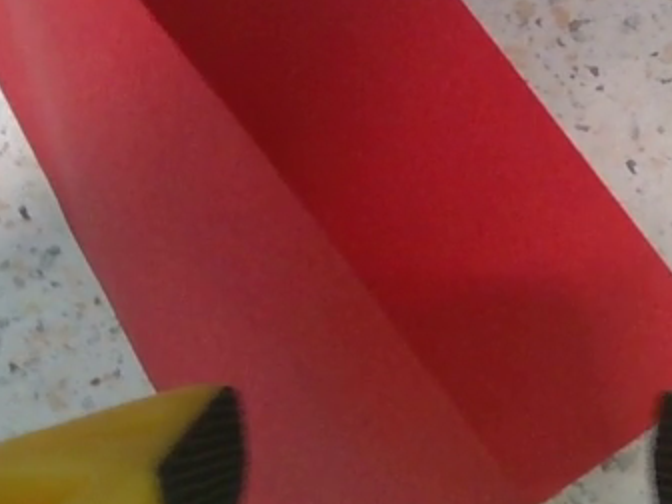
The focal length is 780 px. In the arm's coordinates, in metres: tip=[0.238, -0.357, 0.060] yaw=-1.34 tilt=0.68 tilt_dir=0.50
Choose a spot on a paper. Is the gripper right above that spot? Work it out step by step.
Paper: pixel (397, 183)
Where the gripper would land: (504, 379)
Error right in the picture: about -0.021 m
Error up in the picture: about 0.036 m
Picture right, in the arm's axes = (cos(yaw), sin(yaw)) = (cos(-1.34), sin(-1.34)) = (0.229, -0.973)
Picture up, in the arm's axes = (-sin(yaw), cos(yaw)) = (0.973, 0.229)
Move = error right * picture right + error up * picture up = -0.021 * (0.229, -0.973) + 0.036 * (0.973, 0.229) = (0.030, 0.029) m
Goal = tip + move = (0.238, -0.357) + (0.030, 0.029) = (0.268, -0.328) m
Distance to move = sqrt(0.030^2 + 0.029^2) = 0.042 m
Lined up (within 0.02 m)? 0.042 >= 0.02, so no
